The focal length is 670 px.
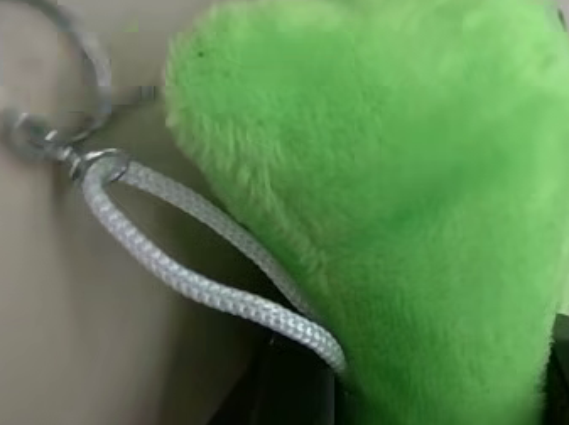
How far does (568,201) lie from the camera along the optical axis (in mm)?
73

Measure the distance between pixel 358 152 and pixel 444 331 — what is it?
21mm

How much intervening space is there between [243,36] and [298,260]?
0.025 metres

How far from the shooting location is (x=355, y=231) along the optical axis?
2.82 inches

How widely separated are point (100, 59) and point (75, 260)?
0.082 feet

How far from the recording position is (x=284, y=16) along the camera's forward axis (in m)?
0.074

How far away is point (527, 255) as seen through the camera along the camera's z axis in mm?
70

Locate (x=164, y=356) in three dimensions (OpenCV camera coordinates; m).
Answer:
(-0.014, 0.018, 0.081)

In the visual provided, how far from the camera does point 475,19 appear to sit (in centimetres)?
7.3

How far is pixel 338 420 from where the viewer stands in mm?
74

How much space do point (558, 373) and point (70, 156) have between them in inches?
2.40

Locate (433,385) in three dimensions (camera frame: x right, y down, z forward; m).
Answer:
(0.016, 0.019, 0.069)

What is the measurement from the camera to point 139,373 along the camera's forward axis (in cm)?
8.1

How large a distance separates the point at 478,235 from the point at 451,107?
14 millimetres

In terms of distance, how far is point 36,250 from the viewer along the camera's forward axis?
0.078 m

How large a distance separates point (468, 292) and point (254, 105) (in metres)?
0.030

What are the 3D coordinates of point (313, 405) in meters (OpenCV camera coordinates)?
(0.003, 0.020, 0.066)

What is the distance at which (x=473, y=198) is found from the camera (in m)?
0.070
